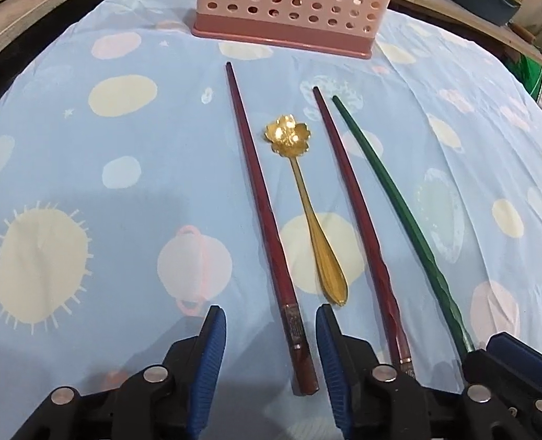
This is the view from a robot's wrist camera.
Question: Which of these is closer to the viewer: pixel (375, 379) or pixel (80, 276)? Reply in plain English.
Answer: Between pixel (375, 379) and pixel (80, 276), the one closer to the camera is pixel (375, 379).

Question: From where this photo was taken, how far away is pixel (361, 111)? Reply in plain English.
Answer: The z-distance from the camera to pixel (361, 111) is 22.9 centimetres.

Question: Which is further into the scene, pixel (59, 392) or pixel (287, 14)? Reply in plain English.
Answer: For pixel (59, 392) versus pixel (287, 14), the deeper object is pixel (287, 14).

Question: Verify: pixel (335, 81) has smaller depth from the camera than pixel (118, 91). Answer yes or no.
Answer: no

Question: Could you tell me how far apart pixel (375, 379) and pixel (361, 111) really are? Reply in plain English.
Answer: Pixel (375, 379) and pixel (361, 111) are 20.3 centimetres apart.

